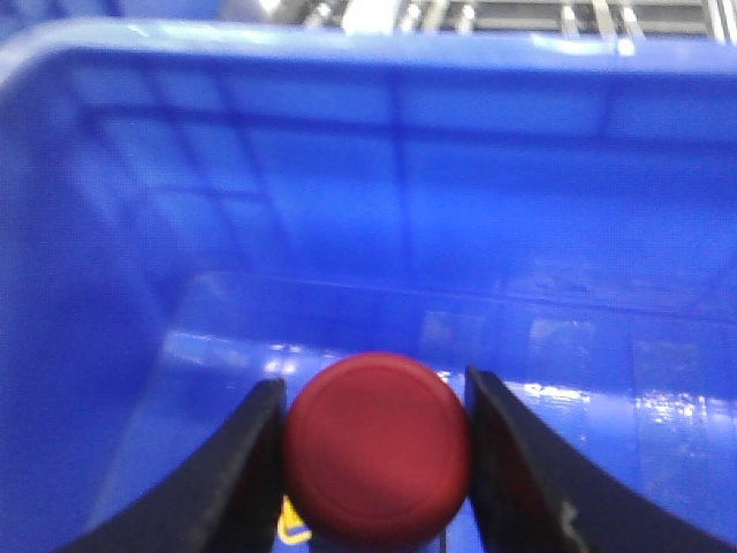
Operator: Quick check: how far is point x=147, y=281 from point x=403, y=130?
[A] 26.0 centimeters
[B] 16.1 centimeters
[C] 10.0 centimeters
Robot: [B]
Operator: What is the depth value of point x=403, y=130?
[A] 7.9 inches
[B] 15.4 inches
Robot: [A]
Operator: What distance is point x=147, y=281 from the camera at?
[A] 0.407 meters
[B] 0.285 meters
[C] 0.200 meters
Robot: [B]
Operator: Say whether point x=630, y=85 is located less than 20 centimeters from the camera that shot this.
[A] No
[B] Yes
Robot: [B]
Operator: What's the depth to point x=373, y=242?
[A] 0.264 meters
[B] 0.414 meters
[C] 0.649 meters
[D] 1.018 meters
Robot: [A]
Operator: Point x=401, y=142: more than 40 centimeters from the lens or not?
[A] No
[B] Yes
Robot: [A]
